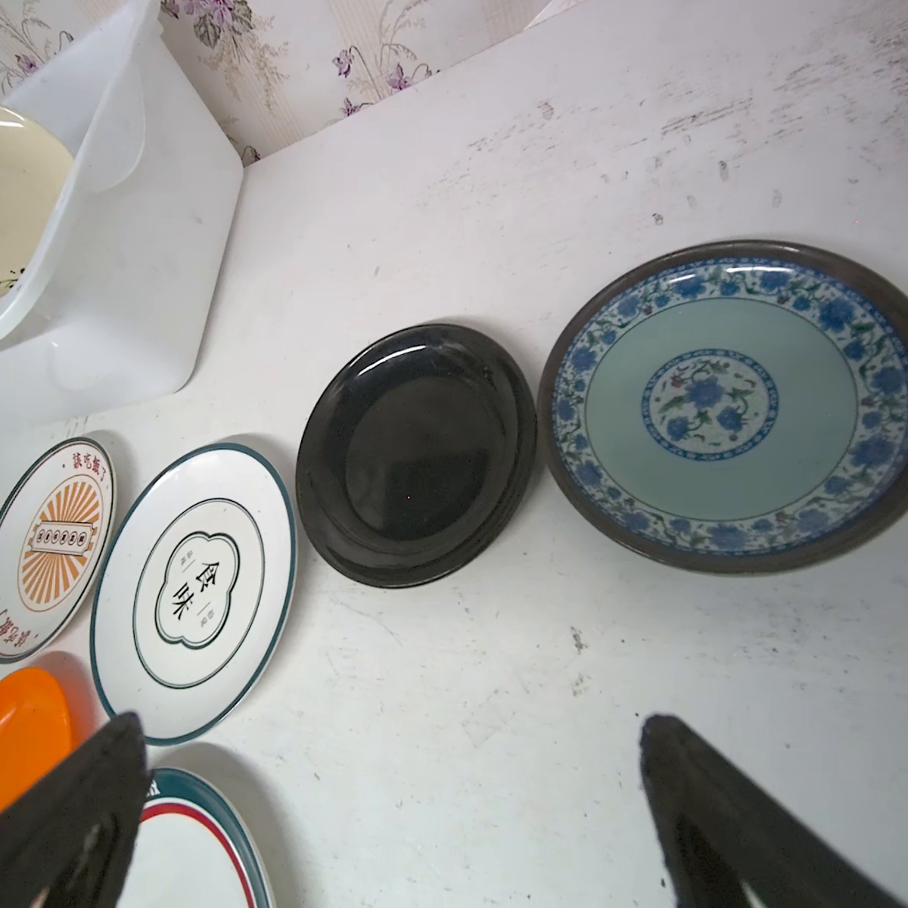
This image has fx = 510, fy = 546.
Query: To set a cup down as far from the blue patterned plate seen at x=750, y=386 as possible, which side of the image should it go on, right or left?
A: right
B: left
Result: B
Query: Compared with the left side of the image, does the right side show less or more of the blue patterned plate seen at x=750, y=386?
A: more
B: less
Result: A
